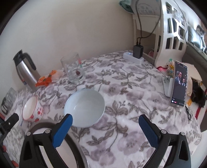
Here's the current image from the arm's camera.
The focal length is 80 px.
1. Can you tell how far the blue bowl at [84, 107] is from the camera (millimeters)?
223 mm
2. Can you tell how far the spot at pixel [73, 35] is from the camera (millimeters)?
367 mm
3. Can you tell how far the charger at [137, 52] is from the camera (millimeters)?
331 mm
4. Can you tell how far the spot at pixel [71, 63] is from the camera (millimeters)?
272 mm
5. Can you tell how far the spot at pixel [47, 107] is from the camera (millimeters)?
267 mm
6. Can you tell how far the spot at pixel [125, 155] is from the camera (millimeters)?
145 mm
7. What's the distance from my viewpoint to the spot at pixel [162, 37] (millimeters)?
218 mm
